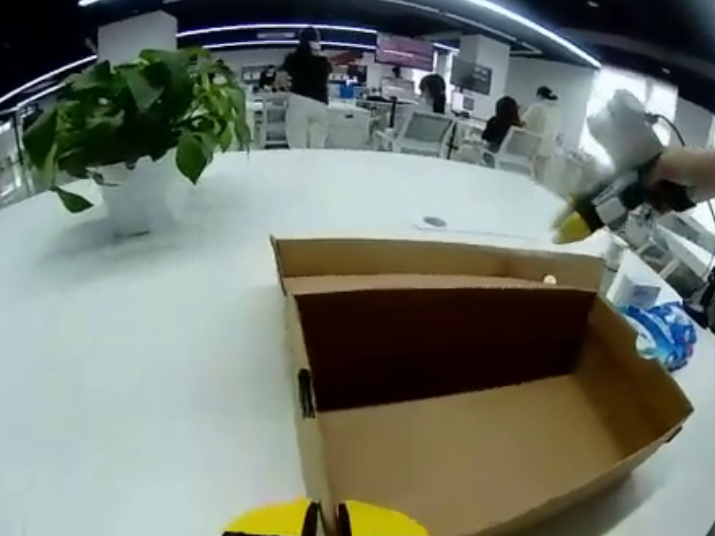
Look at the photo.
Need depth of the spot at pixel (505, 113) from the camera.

roughly 267.5 centimeters

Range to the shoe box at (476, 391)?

roughly 26.5 centimeters

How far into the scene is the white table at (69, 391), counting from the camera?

roughly 20.7 centimeters

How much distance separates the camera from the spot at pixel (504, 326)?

roughly 26.0 centimeters

